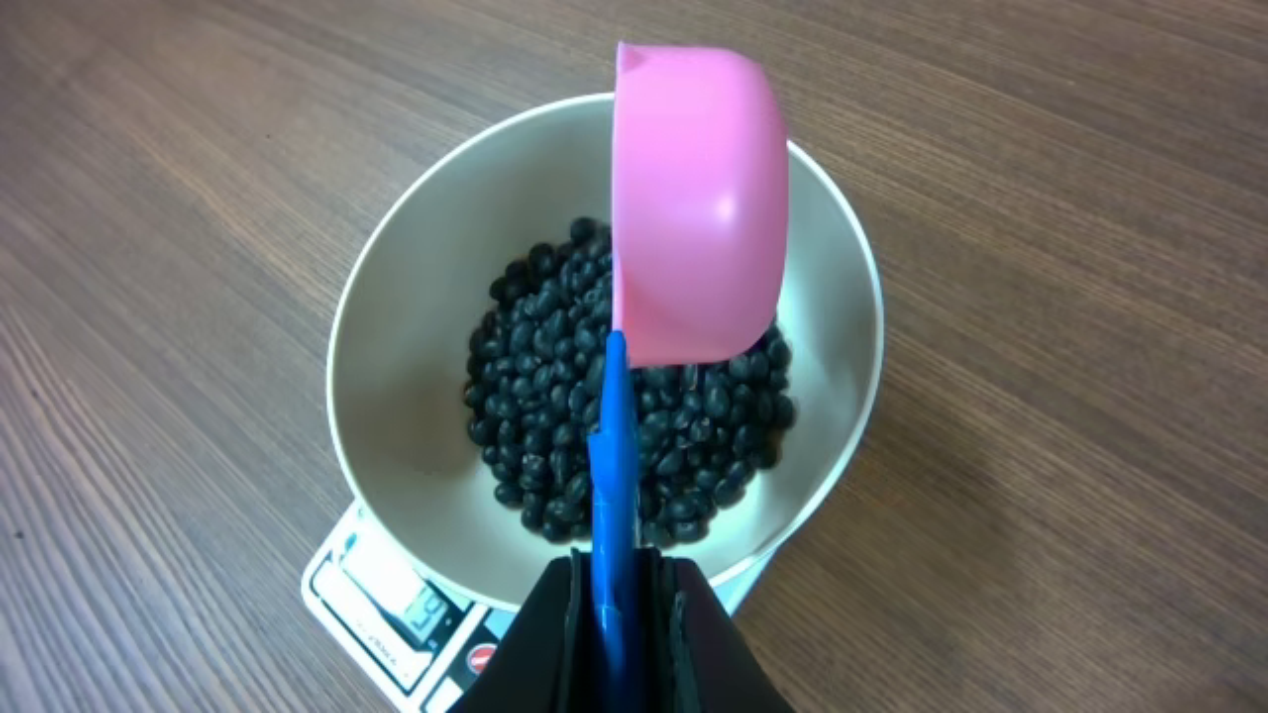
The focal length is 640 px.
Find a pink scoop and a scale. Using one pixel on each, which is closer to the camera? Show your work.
Pink scoop: pixel (698, 131), depth ≈ 12.4 cm
Scale: pixel (421, 636), depth ≈ 25.1 cm
Comparison: 12.4 < 25.1
Closer to the camera: pink scoop
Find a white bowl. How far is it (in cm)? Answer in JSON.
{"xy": [496, 201], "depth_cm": 24.1}
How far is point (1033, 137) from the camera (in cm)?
29.4
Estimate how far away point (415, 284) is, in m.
0.232
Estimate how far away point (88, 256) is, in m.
0.399
